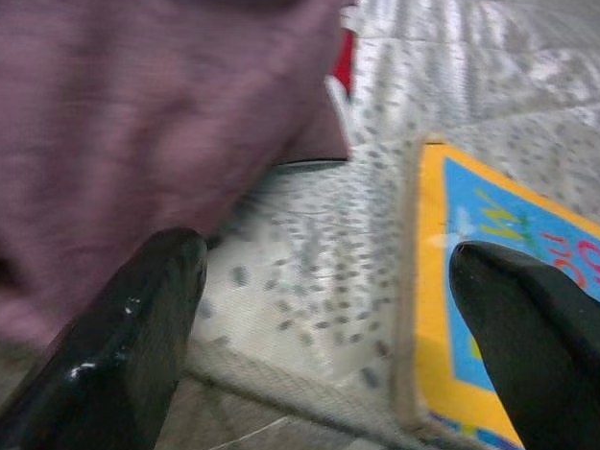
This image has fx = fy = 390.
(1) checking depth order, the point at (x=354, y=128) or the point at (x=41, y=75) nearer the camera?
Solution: the point at (x=41, y=75)
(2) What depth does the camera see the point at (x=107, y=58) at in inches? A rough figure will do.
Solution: about 4 inches
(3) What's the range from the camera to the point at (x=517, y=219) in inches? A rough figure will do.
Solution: about 9 inches
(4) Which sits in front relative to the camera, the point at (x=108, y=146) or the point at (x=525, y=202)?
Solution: the point at (x=108, y=146)
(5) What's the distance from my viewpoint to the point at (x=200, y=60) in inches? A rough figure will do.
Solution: about 4 inches
